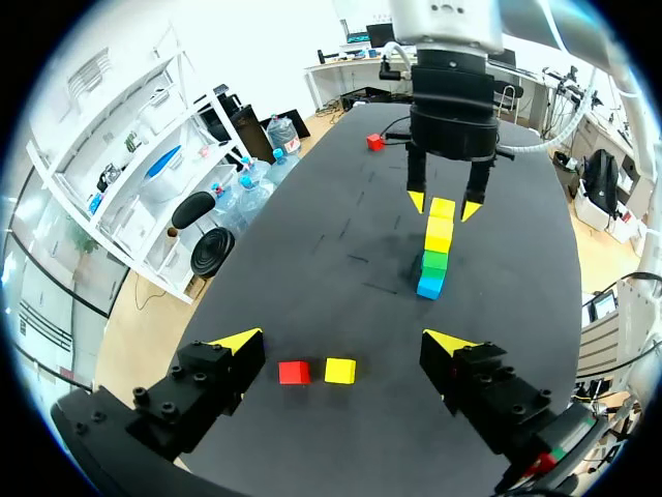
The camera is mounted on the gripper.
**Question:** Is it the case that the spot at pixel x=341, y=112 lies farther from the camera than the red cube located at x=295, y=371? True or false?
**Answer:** True.

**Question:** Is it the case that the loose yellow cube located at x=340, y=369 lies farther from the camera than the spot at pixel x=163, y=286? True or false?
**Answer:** False.

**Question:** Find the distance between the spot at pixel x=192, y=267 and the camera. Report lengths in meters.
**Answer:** Approximately 0.990 m.

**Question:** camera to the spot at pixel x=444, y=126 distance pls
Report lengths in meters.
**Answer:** Its depth is about 0.114 m.

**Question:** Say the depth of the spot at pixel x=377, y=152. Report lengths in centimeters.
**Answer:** 48.4 cm, roughly.

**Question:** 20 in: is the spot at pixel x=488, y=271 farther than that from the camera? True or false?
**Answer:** False.

